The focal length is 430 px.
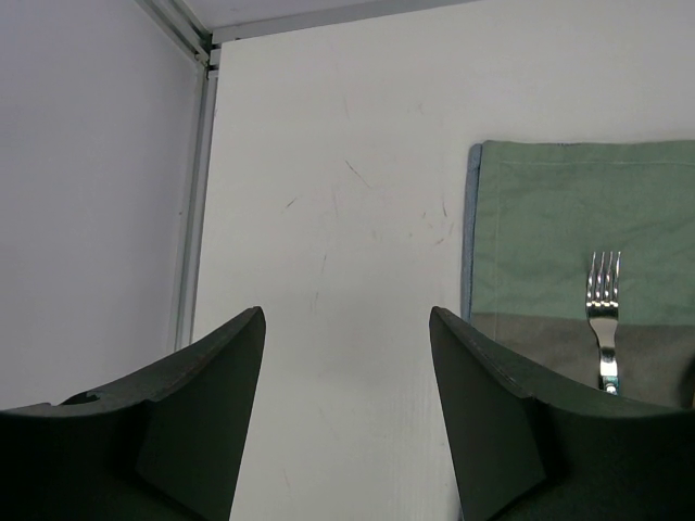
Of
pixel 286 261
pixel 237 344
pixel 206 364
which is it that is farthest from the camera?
pixel 286 261

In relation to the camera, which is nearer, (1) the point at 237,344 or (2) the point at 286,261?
(1) the point at 237,344

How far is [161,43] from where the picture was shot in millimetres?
503

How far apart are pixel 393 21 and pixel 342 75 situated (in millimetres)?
81

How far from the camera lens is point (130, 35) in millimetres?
458

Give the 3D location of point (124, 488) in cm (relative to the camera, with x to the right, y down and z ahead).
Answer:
(-3.3, 3.3, 6.2)

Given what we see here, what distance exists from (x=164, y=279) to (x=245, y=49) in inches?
11.54

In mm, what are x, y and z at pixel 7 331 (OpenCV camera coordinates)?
(-274, 51, 336)

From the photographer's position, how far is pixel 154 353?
1.619ft

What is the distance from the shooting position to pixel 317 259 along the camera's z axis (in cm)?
43.3

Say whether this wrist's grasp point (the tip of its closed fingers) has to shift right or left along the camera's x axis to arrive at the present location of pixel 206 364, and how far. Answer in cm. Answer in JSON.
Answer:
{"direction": "left", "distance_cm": 3.0}

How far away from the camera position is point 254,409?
1.388 feet

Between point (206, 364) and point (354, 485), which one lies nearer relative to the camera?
point (206, 364)

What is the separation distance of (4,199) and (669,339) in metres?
0.539

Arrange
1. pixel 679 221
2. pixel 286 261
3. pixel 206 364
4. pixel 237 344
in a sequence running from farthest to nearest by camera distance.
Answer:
pixel 286 261
pixel 679 221
pixel 237 344
pixel 206 364

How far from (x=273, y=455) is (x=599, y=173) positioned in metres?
0.396

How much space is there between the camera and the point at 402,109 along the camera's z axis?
0.438 metres

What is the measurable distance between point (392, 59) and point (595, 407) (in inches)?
18.03

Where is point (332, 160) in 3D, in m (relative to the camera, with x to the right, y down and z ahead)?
(-0.019, -0.113, 0.448)

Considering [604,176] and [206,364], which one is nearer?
[206,364]

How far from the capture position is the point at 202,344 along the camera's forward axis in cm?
10.5

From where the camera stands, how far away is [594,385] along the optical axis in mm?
343

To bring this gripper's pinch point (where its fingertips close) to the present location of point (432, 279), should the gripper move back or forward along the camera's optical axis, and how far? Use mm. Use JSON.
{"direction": "forward", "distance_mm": 249}

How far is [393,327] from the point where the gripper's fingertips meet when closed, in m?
0.257

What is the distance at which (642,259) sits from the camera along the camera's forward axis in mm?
351

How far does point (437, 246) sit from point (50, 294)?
350 mm

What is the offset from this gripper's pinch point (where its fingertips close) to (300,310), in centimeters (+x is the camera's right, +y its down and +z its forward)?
(-4.9, 2.7, 27.9)
